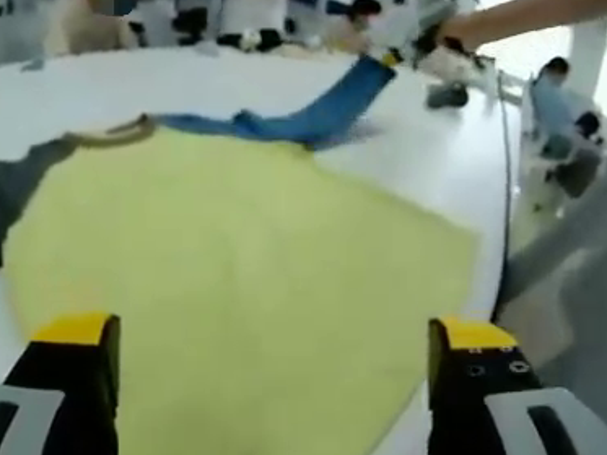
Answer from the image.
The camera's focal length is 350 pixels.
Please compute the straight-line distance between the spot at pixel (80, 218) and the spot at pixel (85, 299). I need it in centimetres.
8.9
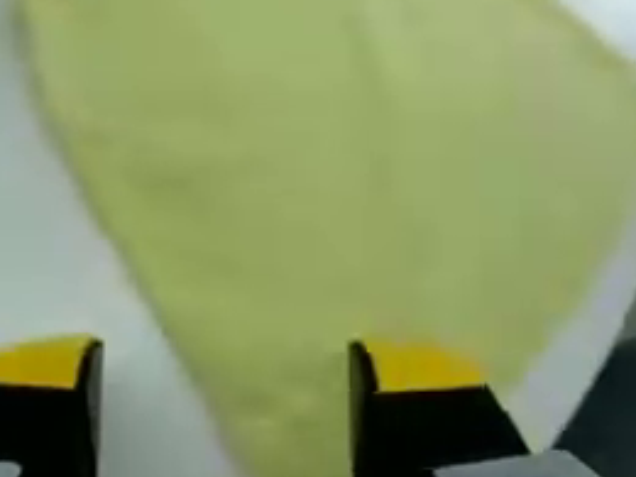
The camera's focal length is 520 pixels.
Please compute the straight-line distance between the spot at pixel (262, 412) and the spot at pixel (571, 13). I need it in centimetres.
37.7
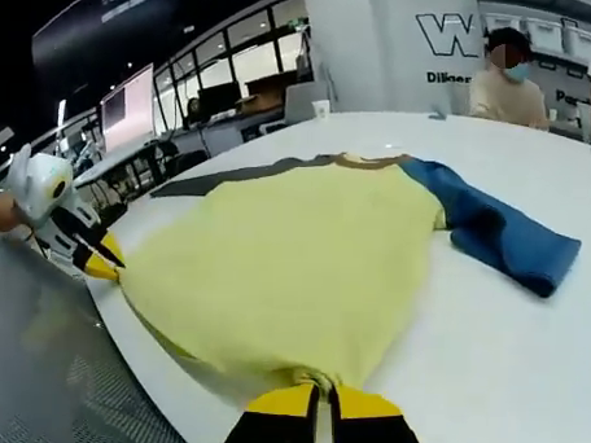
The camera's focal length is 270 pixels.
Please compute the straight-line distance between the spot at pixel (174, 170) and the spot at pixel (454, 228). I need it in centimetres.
281.4
